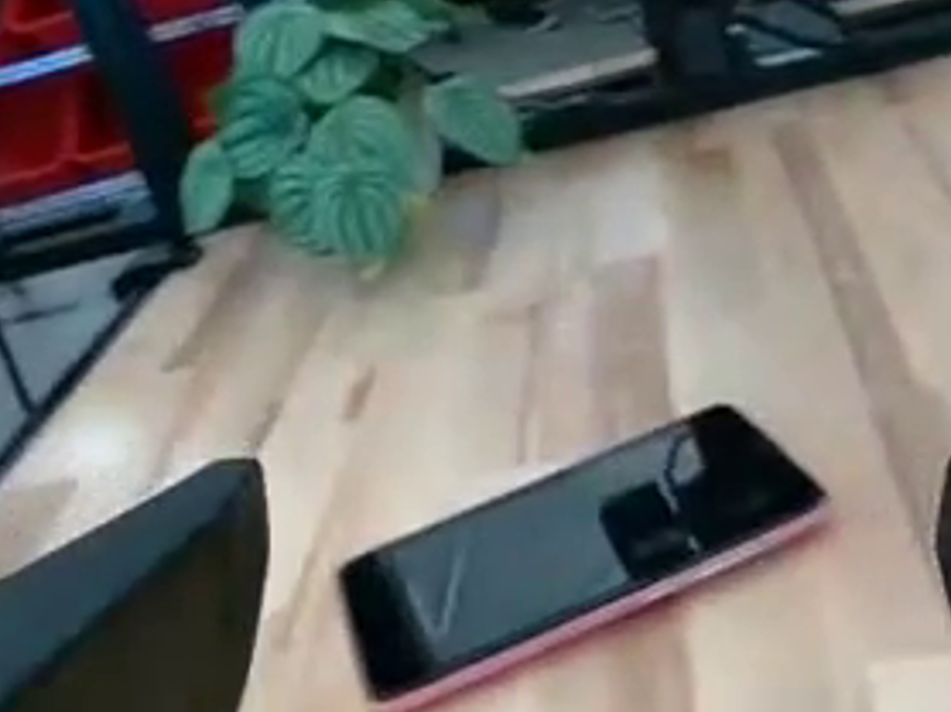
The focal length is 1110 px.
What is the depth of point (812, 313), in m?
0.465
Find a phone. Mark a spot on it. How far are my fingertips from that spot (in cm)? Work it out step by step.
Where the fingertips would meet: at (617, 510), depth ≈ 10.9 cm
Phone: at (466, 597), depth ≈ 35.7 cm
Forward = object depth − fingertip depth = 35.7 − 10.9 = 24.8 cm
Right of the fingertips ≈ -2.4 cm
Down from the fingertips ≈ 7.0 cm
Total distance = √(forward² + right² + down²) = √(24.8² + (-2.4)² + 7.0²) = 25.9 cm
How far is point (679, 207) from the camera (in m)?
0.593
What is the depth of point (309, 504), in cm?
43.9
